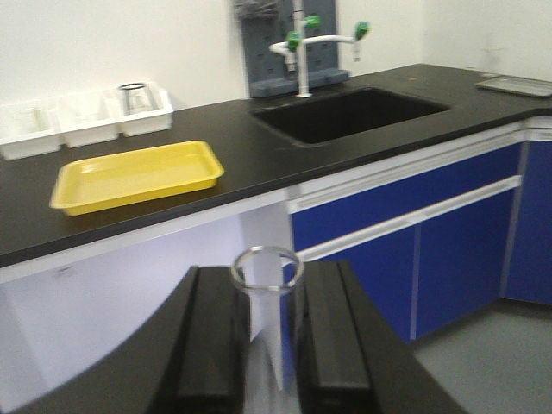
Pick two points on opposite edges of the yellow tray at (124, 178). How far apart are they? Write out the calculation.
Physical span ≈ 33.7 cm
Opposite edges: (54, 192), (217, 160)
Span in pixels = sqrt((217 - 54)^2 + (192 - 160)^2) = 166 px
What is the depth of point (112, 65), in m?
1.38
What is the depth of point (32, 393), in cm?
121.5
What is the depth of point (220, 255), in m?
1.34
